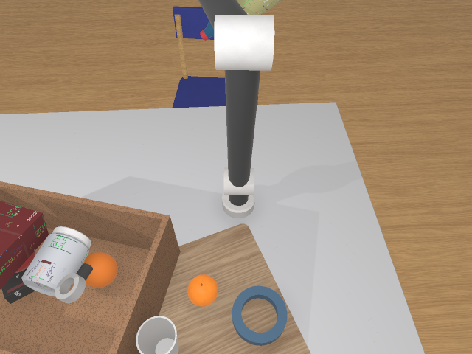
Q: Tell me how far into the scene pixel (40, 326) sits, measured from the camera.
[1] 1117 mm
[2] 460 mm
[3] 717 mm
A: [3]
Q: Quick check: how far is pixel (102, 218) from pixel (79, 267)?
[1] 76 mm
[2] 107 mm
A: [2]
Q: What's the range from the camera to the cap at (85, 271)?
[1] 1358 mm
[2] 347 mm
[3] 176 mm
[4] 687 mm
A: [4]
